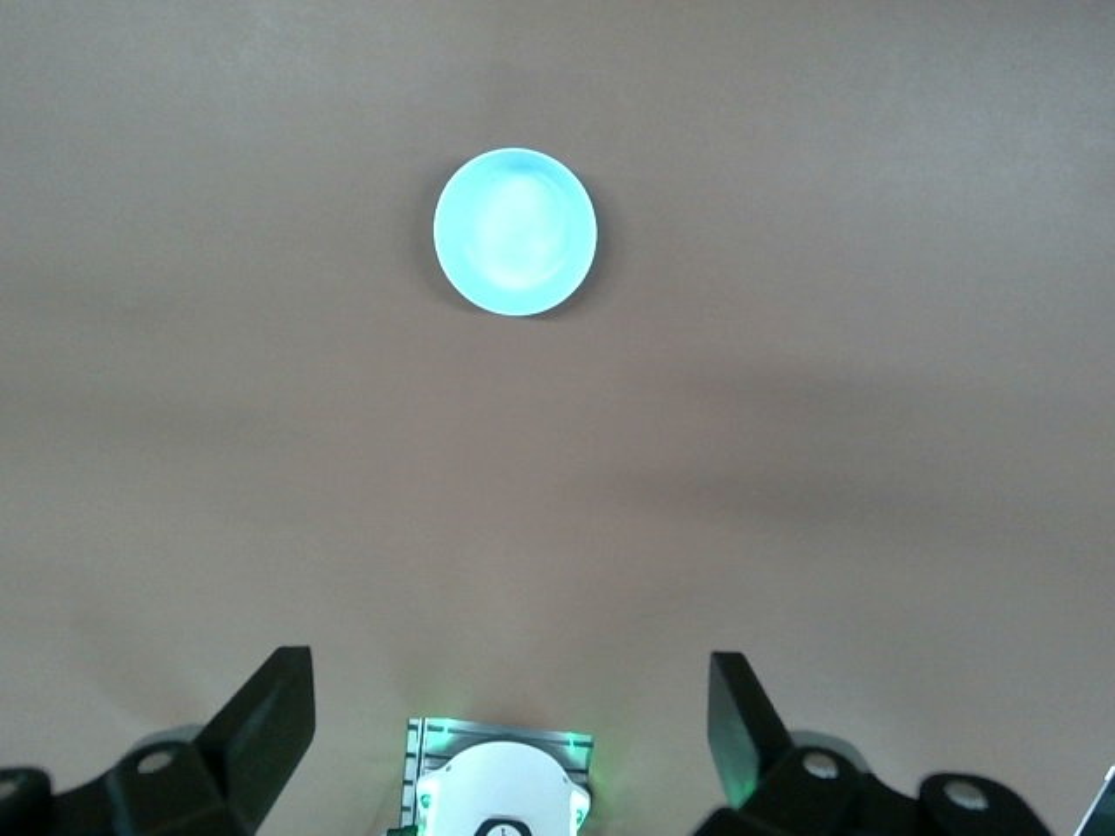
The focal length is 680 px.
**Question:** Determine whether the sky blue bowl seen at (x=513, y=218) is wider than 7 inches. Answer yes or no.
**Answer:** No

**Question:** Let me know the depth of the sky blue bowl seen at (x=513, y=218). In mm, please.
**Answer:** 532

